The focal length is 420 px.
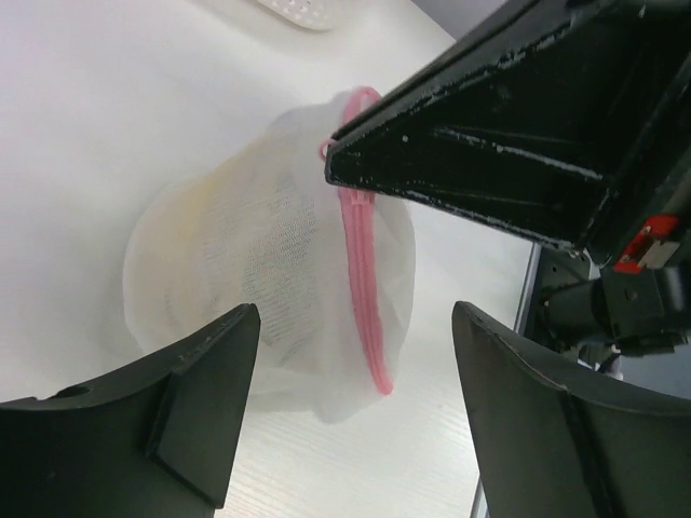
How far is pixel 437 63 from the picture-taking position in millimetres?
121

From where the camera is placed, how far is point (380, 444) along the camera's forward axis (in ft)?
1.070

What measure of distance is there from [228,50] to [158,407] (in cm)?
35.4

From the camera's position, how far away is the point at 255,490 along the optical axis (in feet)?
0.906

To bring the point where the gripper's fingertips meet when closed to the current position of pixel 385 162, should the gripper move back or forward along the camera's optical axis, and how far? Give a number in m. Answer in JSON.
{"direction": "back", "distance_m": 0.021}

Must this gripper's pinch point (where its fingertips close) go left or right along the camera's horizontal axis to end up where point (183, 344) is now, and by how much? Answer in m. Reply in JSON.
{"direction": "left", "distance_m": 0.042}

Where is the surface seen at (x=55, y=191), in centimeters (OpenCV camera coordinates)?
(-19.0, -4.4, 26.8)

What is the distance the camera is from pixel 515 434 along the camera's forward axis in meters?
0.090

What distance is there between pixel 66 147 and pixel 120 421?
281 mm

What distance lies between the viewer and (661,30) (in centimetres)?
9.2

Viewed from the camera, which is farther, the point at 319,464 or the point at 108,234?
the point at 319,464

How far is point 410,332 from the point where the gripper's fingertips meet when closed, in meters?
0.227

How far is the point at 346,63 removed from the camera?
1.359 ft

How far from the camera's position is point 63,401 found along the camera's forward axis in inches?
2.50

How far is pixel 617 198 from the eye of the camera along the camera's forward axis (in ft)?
0.361

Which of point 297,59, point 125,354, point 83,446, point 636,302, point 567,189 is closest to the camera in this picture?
point 83,446

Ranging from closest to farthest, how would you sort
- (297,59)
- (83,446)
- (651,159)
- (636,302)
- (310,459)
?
(83,446)
(651,159)
(310,459)
(636,302)
(297,59)

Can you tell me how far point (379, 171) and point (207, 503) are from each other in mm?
100

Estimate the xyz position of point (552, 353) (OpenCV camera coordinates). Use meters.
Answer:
(0.046, 0.022, 0.097)

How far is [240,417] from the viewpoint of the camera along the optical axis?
0.415 feet

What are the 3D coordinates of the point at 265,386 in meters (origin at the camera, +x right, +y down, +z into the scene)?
(-0.058, 0.086, 0.284)

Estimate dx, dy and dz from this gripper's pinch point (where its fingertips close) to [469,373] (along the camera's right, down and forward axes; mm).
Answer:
(34, 15, -23)

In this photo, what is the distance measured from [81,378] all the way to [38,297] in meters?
0.055

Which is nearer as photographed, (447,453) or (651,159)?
(651,159)

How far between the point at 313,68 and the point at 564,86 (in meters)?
0.331

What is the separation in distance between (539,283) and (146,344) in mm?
378

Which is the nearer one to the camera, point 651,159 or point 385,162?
point 651,159
